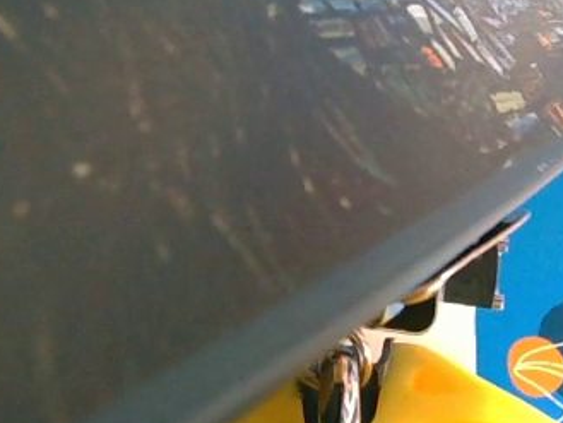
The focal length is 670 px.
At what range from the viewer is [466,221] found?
70 mm

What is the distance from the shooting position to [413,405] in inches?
3.02

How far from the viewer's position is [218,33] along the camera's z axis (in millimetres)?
61

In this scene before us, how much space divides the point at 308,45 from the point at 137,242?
1.15 inches

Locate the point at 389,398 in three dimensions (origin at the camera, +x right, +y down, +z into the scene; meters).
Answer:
(0.013, 0.021, 0.080)

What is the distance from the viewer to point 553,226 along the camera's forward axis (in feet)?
2.45

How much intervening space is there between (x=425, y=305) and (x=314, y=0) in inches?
6.00

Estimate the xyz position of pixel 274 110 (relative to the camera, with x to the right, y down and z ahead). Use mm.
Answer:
(-1, -9, 61)

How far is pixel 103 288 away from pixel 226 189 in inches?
0.51

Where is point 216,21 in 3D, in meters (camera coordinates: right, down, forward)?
(-0.006, -0.018, 0.061)

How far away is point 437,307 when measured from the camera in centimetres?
21.0

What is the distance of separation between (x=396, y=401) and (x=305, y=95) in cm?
3.7

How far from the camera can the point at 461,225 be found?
69 millimetres

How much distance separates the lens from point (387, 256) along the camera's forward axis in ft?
0.20

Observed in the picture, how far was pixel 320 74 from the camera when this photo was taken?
0.218ft

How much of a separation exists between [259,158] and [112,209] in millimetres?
14

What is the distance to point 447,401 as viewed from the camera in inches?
3.04
